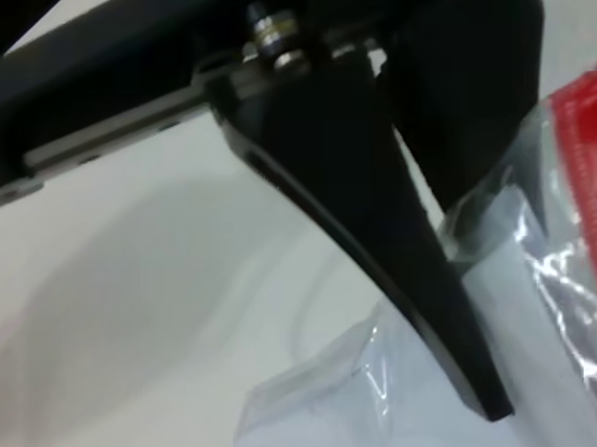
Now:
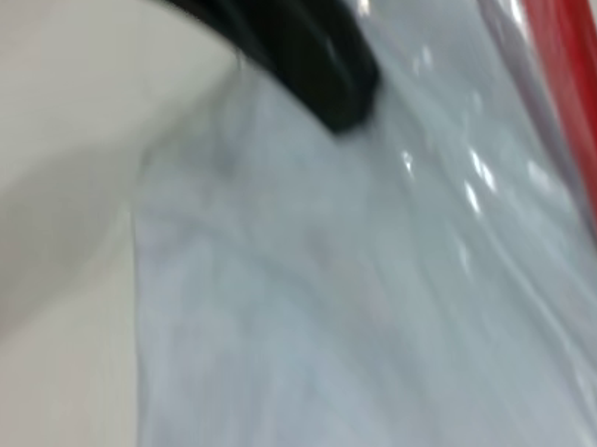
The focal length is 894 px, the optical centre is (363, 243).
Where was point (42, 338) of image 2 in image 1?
[188, 385]
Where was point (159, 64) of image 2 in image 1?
hidden
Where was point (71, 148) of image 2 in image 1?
[207, 174]
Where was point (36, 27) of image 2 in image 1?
hidden
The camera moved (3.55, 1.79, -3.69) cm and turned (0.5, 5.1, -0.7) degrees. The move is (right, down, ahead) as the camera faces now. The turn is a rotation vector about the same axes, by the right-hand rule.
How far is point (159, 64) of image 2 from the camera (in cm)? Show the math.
Match in image 1: hidden, so can't triangulate
Depth by eye ≈ 44.5 cm
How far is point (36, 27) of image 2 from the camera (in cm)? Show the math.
Match in image 1: hidden, so can't triangulate
Depth by eye ≈ 54.3 cm
